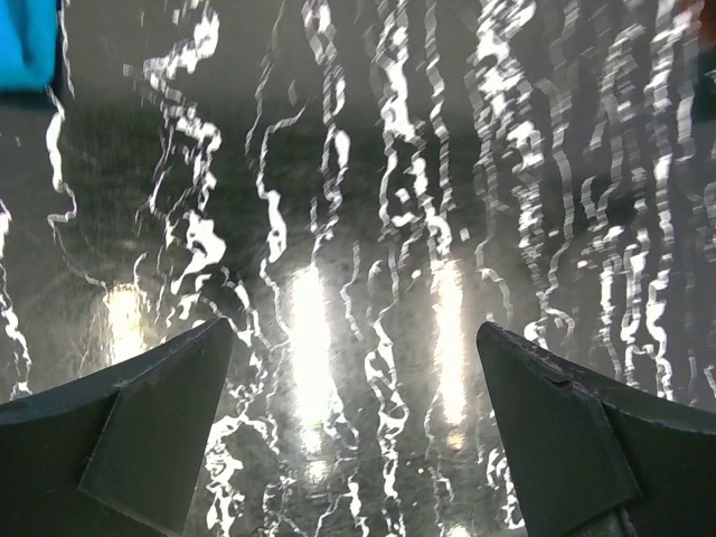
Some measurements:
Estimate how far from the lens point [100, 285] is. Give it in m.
0.295

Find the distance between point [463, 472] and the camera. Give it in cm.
40.4

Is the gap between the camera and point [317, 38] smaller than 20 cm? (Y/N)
N

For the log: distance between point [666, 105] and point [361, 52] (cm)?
35.7

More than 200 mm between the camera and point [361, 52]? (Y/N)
Y

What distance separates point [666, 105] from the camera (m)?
0.474

